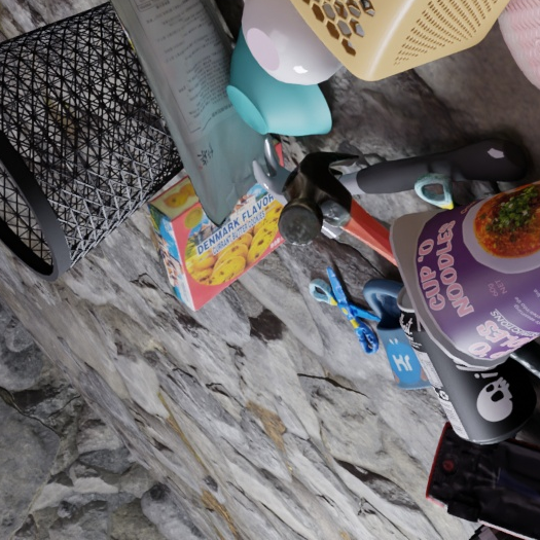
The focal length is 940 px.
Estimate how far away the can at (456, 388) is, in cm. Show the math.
Opposite edges: (397, 305), (537, 400)
Real span across the line of sight ≈ 14.7 cm
Span in pixels = √((537 - 397)² + (400 - 305)²) = 169 px
Depth = focal length · real span / span in pixels = 940 · 14.7 / 169 = 81.8 cm
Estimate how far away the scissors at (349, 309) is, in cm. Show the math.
Opposite edges: (312, 279), (377, 351)
Real span across the line of sight ≈ 10.7 cm
Span in pixels = √((377 - 312)² + (351 - 279)²) = 97 px
Depth = focal length · real span / span in pixels = 940 · 10.7 / 97 = 103.7 cm
